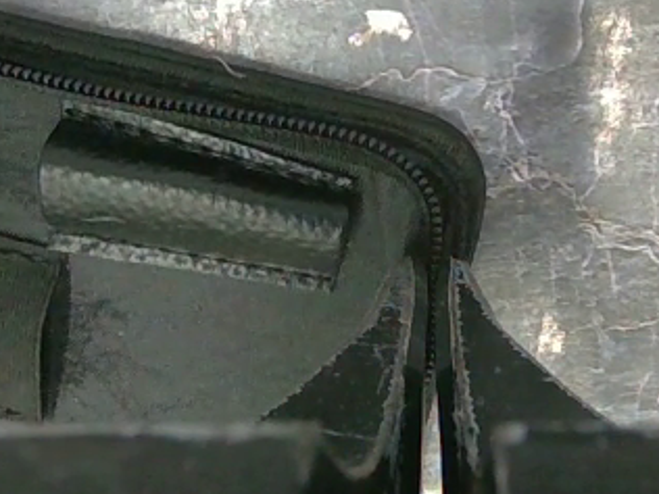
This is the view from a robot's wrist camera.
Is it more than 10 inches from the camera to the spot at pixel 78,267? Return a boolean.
False
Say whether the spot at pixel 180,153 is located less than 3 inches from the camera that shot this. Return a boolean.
False
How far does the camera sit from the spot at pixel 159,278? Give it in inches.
Roughly 6 inches.
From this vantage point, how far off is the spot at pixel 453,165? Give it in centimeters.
Roughly 15 centimeters.
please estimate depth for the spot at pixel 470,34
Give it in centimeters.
Roughly 14 centimeters.
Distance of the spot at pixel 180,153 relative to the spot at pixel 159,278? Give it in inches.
Roughly 1 inch.
